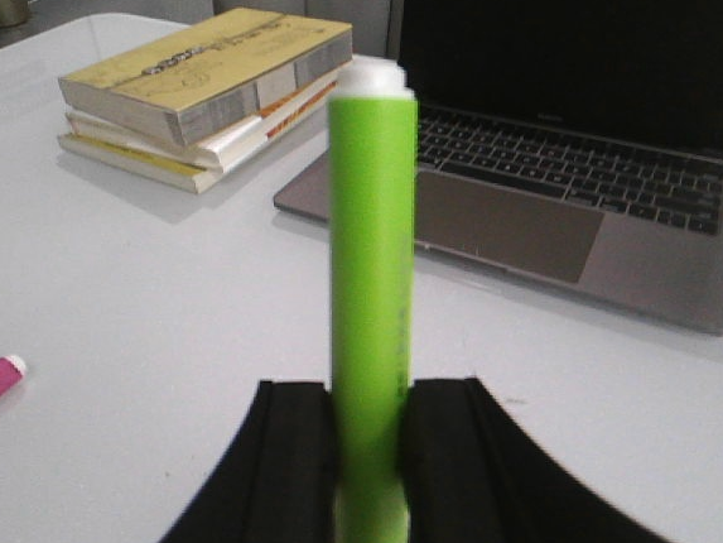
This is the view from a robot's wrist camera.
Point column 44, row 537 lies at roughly 27.1 cm from the camera.
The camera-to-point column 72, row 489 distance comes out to 28.9 cm.
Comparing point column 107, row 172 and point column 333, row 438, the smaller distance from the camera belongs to point column 333, row 438.
